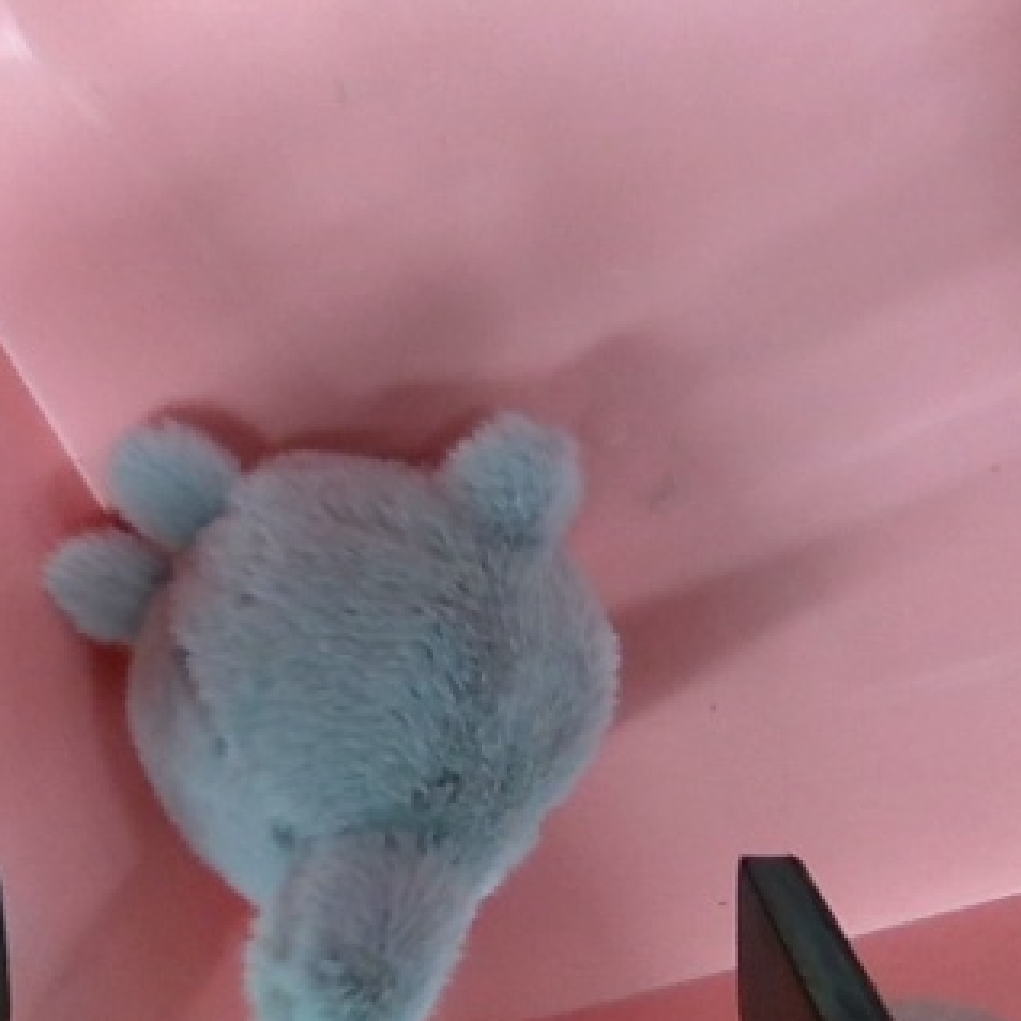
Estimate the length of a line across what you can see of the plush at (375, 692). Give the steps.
Real size ~ 8.7 cm
Edge pixels: (160, 795), (589, 591)
Size in pixels = sqrt((589 - 160)**2 + (795 - 591)**2) = 475 px
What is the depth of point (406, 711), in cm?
20.6
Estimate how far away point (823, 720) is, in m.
0.274
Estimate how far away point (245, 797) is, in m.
0.212
